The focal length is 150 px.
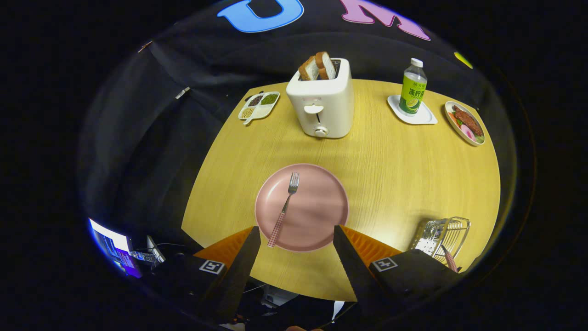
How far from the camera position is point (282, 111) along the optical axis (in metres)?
0.480

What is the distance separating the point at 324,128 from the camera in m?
0.327

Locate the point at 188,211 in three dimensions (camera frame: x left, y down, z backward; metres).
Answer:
(0.396, 0.166, -0.424)

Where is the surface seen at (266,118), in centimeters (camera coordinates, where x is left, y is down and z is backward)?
(11.0, -21.2, -48.9)

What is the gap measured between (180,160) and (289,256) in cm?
88.0

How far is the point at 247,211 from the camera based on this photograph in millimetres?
352

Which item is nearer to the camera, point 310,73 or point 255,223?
point 310,73

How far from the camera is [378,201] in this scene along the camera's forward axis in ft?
0.889

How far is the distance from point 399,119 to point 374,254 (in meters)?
0.409

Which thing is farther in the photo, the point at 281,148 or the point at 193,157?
the point at 193,157

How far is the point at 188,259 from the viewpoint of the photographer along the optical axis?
6.0 centimetres

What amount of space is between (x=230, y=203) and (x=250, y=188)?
0.260ft

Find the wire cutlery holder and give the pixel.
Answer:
(443, 234)

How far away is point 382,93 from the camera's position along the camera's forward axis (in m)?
0.387

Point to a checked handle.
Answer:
[449, 261]

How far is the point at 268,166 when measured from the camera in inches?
15.43

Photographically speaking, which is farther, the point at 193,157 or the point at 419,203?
the point at 193,157

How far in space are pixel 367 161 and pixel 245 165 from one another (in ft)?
1.069

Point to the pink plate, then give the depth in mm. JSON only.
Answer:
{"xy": [317, 207], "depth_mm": 301}

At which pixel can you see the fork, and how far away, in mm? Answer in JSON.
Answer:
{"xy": [284, 209], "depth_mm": 311}

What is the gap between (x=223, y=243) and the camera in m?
0.101
